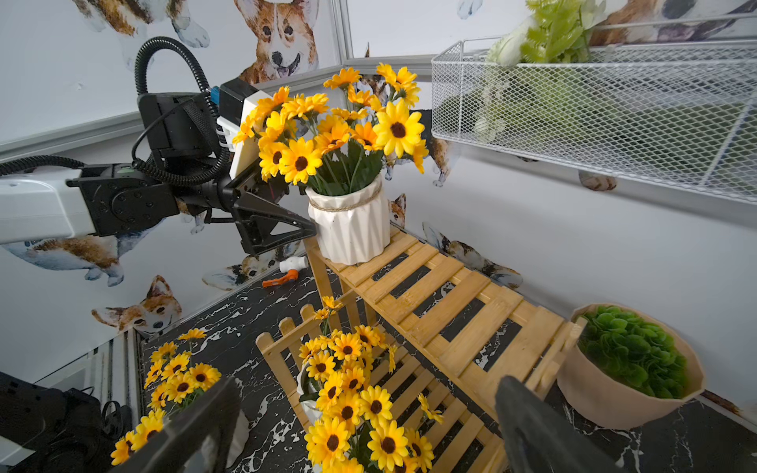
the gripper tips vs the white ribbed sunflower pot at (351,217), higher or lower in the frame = lower
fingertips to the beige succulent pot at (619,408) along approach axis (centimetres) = 15.6
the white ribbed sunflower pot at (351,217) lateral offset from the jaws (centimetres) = left by 1.9
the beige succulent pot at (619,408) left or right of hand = right
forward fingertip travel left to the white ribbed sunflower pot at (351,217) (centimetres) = 18.6
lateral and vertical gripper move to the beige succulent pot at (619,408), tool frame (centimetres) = right by 32.6 / down by 24.8
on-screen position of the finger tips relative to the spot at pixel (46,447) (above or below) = above
